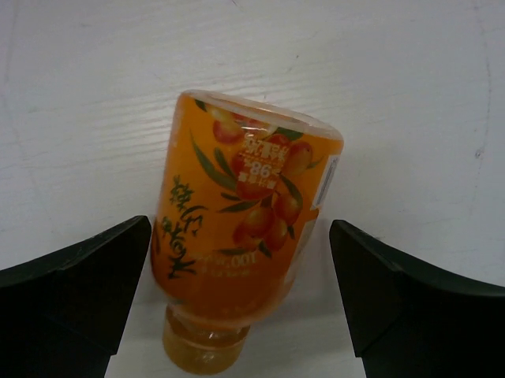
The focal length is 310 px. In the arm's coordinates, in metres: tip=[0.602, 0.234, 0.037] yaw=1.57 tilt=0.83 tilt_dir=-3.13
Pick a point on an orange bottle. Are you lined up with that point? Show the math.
Orange bottle: at (244, 228)
Spot straight below the gripper: (239, 227)
Gap right in the picture ~ 0.004 m
Gap up in the picture ~ 0.009 m
Picture right, in the arm's axes = (cos(yaw), sin(yaw)) = (cos(1.57), sin(1.57)) = (0.001, 1.000)
Picture up, in the arm's axes = (-sin(yaw), cos(yaw)) = (-1.000, 0.001)
Move = gap right * picture right + gap up * picture up = 0.004 * (0.001, 1.000) + 0.009 * (-1.000, 0.001) = (-0.009, 0.004) m
Goal = tip + move = (0.602, 0.234) + (-0.009, 0.004) = (0.593, 0.238) m
Length of the move = sqrt((-0.009)**2 + 0.004**2) = 0.010 m
Lined up (within 0.02 m)? 0.010 < 0.02, so yes
